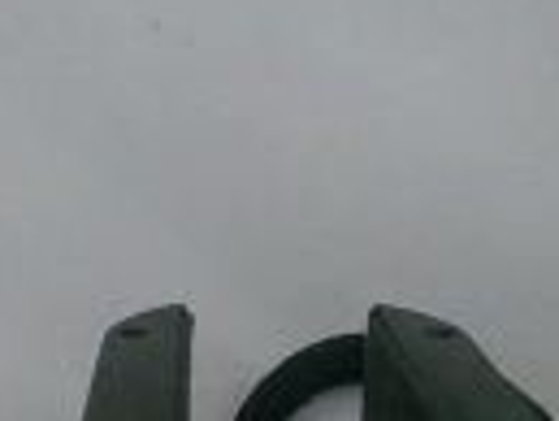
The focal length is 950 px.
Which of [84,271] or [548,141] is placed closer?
[84,271]

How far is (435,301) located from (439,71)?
45mm

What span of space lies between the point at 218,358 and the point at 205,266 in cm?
1.5

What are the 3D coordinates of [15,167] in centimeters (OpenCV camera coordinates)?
(-4.2, -0.7, 14.8)

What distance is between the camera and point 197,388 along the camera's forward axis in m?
0.128

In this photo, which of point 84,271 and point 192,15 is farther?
point 192,15

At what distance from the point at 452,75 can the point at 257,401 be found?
6.9 centimetres

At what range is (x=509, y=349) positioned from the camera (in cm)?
13.5

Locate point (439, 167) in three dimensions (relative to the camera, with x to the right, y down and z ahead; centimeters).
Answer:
(2.5, -0.6, 15.3)

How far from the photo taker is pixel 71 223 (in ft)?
0.466

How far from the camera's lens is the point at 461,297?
0.458 feet

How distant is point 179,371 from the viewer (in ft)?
0.273

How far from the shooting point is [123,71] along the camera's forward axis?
6.33 inches

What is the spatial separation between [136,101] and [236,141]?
0.018m

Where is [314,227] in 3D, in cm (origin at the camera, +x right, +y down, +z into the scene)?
(0.5, 0.3, 14.5)

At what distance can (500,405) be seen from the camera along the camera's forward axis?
79 millimetres

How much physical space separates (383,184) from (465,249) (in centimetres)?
1.6

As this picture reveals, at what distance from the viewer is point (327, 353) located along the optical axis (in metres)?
0.132

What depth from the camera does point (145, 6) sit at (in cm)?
17.0

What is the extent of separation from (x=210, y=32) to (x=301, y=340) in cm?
6.1
